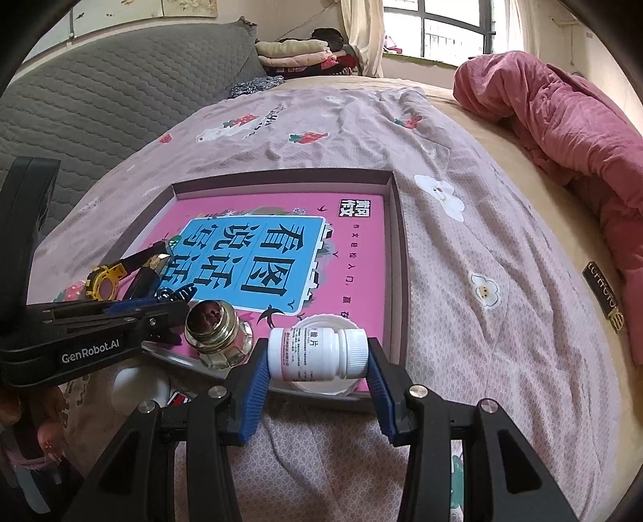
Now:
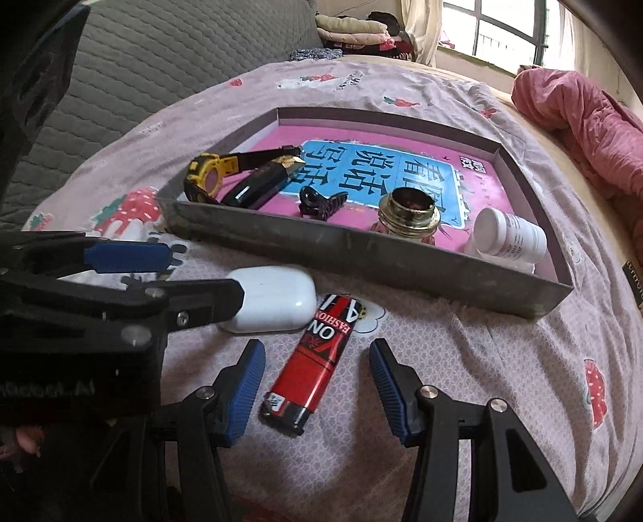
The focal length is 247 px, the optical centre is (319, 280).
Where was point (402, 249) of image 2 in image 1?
[189, 370]
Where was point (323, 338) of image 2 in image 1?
hidden
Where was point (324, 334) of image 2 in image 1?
hidden
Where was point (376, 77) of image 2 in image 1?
[295, 108]
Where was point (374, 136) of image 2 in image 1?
[254, 198]
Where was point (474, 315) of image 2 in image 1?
[292, 412]
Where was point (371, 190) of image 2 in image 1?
[217, 282]
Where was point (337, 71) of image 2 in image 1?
[261, 108]
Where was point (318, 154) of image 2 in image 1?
[192, 239]
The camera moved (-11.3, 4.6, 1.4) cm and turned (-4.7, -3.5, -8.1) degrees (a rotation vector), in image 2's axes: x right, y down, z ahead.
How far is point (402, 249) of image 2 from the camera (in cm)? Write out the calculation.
Match in image 1: (189, 370)
Lens distortion: too large to triangulate
Depth ≈ 11.6 cm
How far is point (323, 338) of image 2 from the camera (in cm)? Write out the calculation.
Match in image 1: hidden, so can't triangulate
Depth ≈ 12.2 cm
